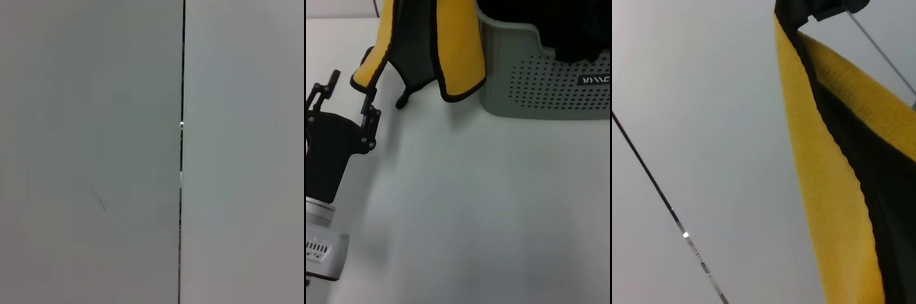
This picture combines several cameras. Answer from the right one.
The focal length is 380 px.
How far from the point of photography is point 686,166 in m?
0.491

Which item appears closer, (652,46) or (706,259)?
(706,259)

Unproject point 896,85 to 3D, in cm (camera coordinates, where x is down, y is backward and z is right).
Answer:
(-9.4, -55.4, 18.8)

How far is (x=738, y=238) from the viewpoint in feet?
1.528

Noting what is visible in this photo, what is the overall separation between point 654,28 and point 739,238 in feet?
1.072

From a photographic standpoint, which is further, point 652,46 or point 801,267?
point 652,46

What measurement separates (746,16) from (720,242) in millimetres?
334

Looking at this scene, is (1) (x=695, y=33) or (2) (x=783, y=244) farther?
(1) (x=695, y=33)

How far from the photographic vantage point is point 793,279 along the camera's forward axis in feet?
1.498

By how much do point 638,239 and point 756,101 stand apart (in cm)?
23.3

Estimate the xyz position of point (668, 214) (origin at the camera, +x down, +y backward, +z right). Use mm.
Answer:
(76, -468, -116)

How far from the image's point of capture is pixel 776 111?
1.727 feet

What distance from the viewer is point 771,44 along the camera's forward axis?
0.564 metres

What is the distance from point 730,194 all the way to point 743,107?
122mm

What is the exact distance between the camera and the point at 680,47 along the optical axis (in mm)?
553

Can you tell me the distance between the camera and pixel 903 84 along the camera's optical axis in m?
0.555

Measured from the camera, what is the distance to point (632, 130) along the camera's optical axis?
0.500 metres

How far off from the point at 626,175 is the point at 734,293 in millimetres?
194

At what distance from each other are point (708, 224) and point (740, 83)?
199mm

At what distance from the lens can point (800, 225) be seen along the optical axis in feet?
1.566

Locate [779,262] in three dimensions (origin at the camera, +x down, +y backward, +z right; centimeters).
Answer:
(13.2, -46.0, 1.8)
